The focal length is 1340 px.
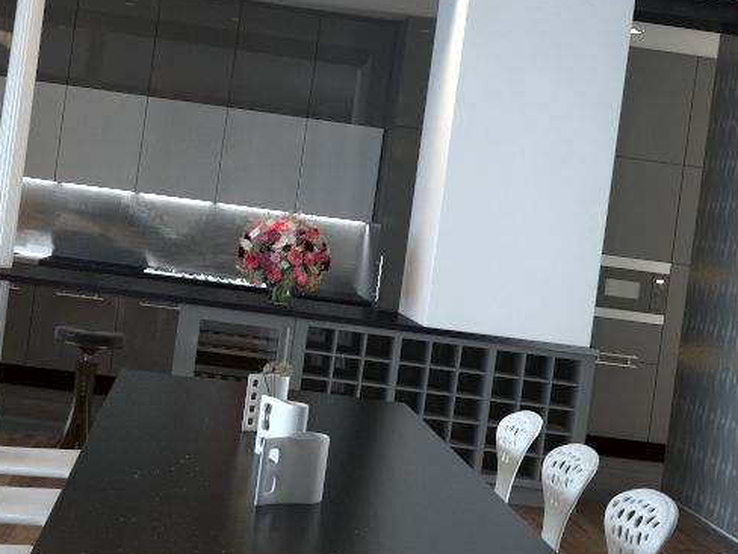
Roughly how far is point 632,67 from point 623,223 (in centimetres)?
114

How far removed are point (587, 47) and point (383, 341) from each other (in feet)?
6.62

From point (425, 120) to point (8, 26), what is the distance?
11.2ft

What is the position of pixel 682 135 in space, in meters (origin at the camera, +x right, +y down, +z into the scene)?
(2.29, -1.04, 9.91)

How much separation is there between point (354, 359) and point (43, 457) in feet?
9.99

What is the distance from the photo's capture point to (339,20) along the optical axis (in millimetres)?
9970

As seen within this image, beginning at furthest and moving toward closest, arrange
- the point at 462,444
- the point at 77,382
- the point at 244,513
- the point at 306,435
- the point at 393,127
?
the point at 393,127
the point at 462,444
the point at 77,382
the point at 306,435
the point at 244,513

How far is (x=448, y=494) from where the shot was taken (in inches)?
151

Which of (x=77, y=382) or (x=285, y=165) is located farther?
(x=285, y=165)

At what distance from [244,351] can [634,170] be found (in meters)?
3.81

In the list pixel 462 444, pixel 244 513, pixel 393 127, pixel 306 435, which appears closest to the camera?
pixel 244 513

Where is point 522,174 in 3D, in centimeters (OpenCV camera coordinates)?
(85, -57, 748)

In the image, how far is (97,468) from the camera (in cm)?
349

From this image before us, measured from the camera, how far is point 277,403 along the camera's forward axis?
3973 mm

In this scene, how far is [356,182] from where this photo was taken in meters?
10.1

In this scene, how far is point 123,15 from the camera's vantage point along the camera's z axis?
976cm

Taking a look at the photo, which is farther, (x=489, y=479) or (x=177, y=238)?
(x=177, y=238)

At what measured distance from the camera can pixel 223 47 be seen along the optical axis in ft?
32.4

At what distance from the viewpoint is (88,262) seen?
386 inches

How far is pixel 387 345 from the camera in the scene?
774 cm

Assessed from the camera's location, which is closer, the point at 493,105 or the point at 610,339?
the point at 493,105

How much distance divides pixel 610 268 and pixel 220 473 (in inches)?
261

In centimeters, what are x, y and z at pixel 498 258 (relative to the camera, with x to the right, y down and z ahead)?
(71, -11, 749)
